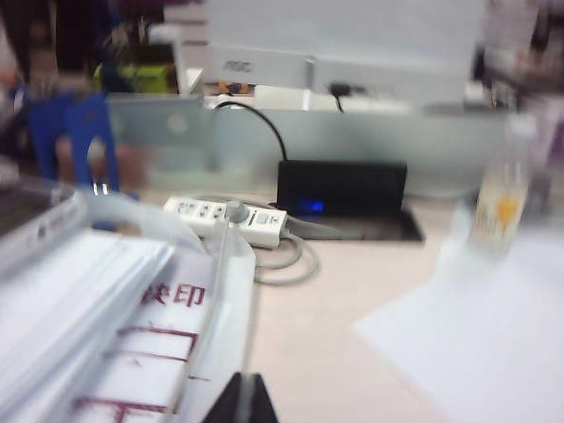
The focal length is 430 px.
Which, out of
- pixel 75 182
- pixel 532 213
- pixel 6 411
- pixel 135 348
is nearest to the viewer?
pixel 6 411

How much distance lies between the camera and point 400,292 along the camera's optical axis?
0.616 metres

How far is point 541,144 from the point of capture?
77.6 cm

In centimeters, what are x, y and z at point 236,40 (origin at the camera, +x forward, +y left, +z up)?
(92.0, 9.7, 36.2)

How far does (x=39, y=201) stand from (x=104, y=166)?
0.160 meters

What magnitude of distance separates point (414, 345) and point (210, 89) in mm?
765

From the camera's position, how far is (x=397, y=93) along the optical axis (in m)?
0.878

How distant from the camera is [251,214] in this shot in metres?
0.700

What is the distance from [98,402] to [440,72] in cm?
79.1

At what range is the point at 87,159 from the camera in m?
0.667

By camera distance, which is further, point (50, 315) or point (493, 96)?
point (493, 96)

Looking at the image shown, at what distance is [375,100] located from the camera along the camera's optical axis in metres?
0.893

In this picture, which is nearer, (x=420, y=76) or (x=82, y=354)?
(x=82, y=354)

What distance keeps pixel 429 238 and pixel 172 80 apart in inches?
25.98

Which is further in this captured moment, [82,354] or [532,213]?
[532,213]

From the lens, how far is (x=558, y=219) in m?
0.778

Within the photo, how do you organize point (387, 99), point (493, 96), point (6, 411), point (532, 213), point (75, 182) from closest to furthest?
point (6, 411) < point (75, 182) < point (532, 213) < point (387, 99) < point (493, 96)

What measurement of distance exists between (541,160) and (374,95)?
1.095 feet

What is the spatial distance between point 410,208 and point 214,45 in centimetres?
53.6

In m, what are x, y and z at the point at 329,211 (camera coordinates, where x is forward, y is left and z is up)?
(0.793, -0.088, -0.001)

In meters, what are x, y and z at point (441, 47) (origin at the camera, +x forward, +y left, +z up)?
(0.830, -0.307, 0.316)

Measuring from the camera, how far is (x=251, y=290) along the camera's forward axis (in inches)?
22.70

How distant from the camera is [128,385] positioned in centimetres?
44.1
